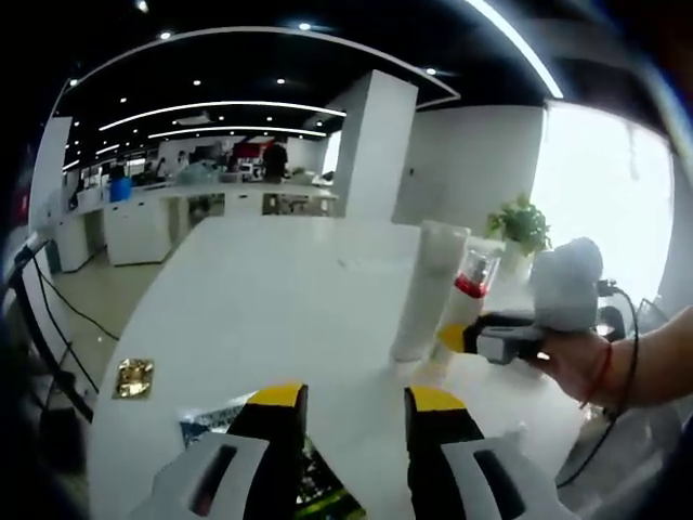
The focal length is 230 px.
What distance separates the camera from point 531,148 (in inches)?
59.60

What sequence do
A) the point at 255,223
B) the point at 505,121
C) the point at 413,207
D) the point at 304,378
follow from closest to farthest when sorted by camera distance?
1. the point at 304,378
2. the point at 255,223
3. the point at 505,121
4. the point at 413,207

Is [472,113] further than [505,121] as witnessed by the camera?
Yes

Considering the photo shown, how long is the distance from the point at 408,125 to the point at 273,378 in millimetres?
3083

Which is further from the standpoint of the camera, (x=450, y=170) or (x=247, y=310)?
(x=450, y=170)

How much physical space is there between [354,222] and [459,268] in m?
0.913

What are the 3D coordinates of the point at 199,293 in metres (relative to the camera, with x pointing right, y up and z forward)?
(-0.286, -0.018, 0.345)

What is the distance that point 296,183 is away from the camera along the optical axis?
3.736m

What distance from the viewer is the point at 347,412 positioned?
0.211 m

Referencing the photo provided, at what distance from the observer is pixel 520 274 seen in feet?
2.773

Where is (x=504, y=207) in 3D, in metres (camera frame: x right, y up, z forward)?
(0.728, 0.375, 0.926)

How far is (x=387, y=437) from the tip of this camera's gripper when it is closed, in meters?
0.124

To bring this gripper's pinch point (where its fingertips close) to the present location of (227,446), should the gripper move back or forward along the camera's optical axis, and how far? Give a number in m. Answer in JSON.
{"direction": "back", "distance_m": 0.076}

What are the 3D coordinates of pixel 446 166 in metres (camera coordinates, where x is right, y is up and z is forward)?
(1.178, 1.540, 2.586)

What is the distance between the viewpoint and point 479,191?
221.7 cm

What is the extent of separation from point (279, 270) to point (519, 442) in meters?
0.525

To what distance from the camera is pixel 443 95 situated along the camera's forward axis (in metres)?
2.181

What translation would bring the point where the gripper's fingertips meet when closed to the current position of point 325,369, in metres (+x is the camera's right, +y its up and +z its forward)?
(-0.036, -0.054, 0.136)

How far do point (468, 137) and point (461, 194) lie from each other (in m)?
0.789

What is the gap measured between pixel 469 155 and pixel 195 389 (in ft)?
10.045

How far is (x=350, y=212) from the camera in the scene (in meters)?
2.705

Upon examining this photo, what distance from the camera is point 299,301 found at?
38.6 cm

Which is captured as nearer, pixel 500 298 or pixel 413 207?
pixel 500 298

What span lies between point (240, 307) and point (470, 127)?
3109 mm

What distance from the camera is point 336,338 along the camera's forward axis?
1.037 feet

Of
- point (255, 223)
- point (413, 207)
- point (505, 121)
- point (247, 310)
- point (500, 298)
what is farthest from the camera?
point (413, 207)

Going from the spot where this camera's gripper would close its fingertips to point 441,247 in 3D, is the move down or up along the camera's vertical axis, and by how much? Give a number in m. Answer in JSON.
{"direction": "up", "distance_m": 0.082}
